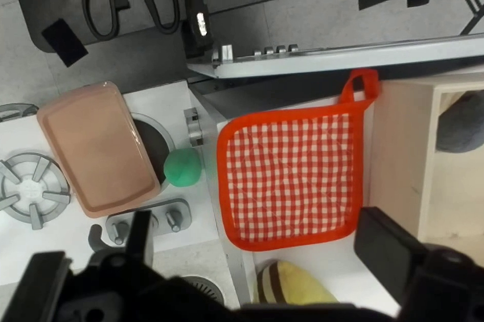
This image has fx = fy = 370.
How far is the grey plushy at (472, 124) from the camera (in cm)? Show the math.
Real size ≈ 3.4 cm
Edge pixels: (470, 92), (474, 148)
Size in pixels = sqrt((474 - 470)^2 + (148 - 92)^2) = 56 px
Distance from the camera = focal length * real size / size in pixels = 370 * 3.4 / 56 = 22.5 cm
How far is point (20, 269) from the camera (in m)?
0.726
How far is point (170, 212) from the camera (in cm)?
67.2
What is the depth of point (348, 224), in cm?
29.0
